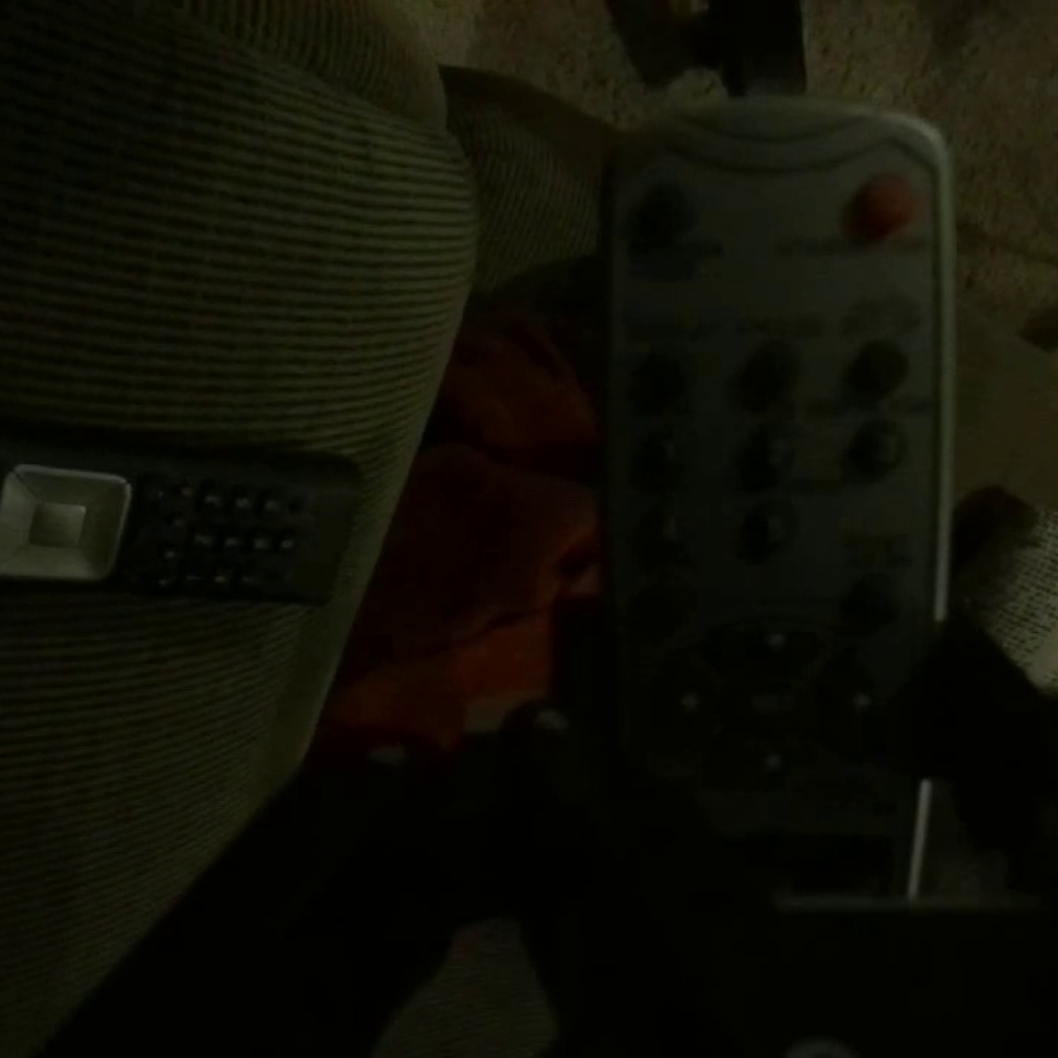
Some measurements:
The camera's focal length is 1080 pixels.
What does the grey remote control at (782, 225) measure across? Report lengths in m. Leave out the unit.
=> 0.046
